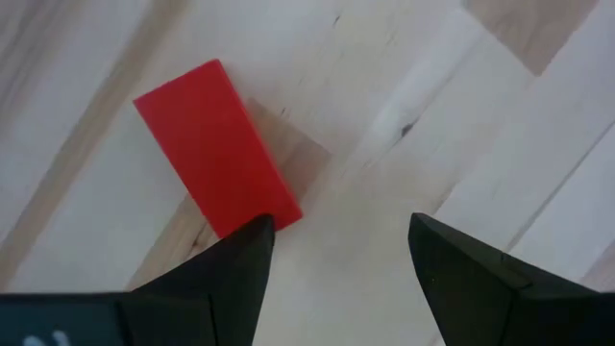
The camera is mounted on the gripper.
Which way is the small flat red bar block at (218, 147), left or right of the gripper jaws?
Left
